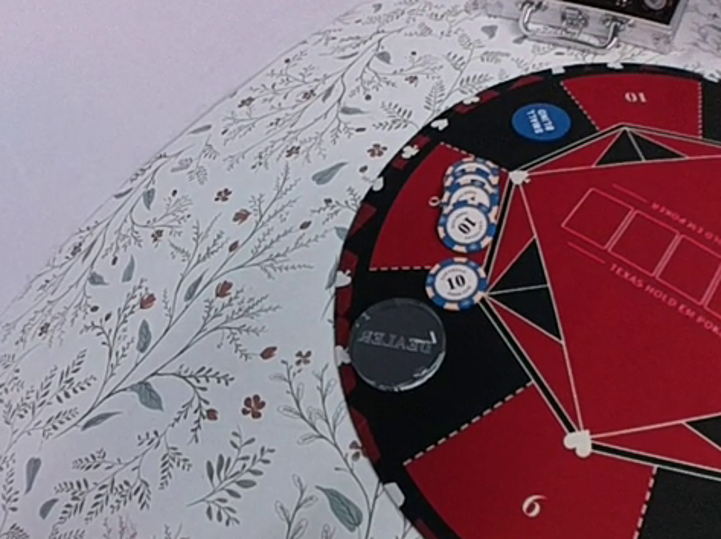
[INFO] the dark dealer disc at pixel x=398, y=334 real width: 5.8 cm
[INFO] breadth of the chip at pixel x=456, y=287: 3.8 cm
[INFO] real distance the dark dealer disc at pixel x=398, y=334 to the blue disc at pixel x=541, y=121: 22.4 cm
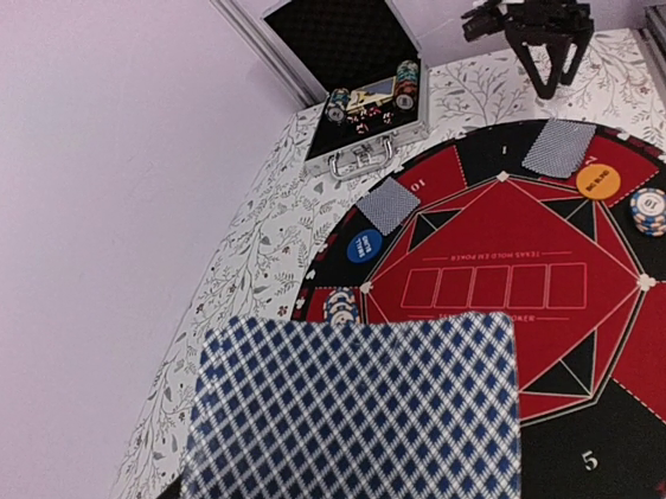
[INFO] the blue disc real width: 4.9 cm
